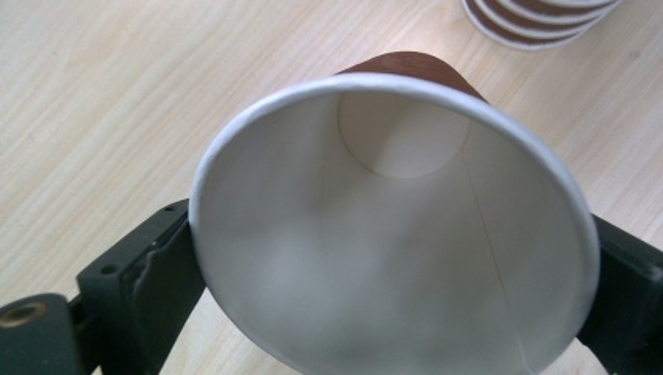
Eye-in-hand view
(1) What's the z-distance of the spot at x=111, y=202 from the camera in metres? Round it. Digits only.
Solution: 0.21
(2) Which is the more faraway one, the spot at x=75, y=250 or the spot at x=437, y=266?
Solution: spot at x=75, y=250
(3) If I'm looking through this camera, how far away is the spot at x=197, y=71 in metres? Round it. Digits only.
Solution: 0.21
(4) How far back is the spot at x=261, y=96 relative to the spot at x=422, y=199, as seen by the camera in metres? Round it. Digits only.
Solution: 0.07
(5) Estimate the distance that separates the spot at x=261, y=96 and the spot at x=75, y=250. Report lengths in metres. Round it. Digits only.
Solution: 0.15
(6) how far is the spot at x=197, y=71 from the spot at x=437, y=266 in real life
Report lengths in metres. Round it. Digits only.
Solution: 0.18
